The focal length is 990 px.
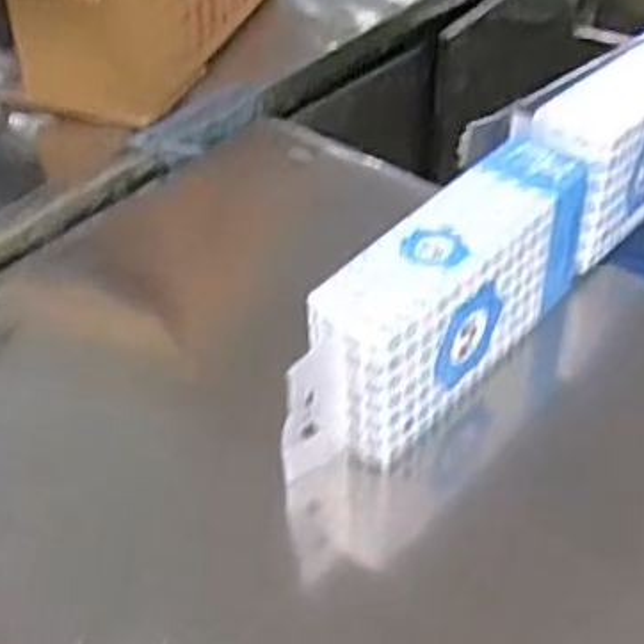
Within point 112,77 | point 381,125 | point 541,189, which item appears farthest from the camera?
point 381,125

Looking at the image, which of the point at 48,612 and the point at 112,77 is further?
the point at 112,77

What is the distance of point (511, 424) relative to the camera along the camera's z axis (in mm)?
1073

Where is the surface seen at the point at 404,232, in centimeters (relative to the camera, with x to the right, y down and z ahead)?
(7.5, -8.2, 90.1)

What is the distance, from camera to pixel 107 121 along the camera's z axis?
1.31 meters

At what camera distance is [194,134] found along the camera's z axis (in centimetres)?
132.2

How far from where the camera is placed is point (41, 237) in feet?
3.82

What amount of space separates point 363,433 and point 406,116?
95.0 cm

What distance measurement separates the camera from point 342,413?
2.910 feet

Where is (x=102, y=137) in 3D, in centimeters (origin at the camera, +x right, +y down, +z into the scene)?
(-31.1, -26.1, 138.4)

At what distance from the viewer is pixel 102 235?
1200 millimetres

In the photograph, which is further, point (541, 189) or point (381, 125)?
point (381, 125)

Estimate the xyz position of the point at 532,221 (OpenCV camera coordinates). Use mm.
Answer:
(192, -92, 910)

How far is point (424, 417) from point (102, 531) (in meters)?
0.30

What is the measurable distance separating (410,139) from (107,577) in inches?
43.29

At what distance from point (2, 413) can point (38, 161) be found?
509 mm

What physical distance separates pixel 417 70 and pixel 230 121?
0.45 m

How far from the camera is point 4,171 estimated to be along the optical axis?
134.4 cm

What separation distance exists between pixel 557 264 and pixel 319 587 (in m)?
0.40

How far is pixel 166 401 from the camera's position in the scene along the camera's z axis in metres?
1.10

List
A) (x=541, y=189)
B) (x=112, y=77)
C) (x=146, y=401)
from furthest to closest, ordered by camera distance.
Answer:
(x=112, y=77), (x=146, y=401), (x=541, y=189)

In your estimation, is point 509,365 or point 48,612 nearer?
point 48,612

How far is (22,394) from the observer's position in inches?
40.45
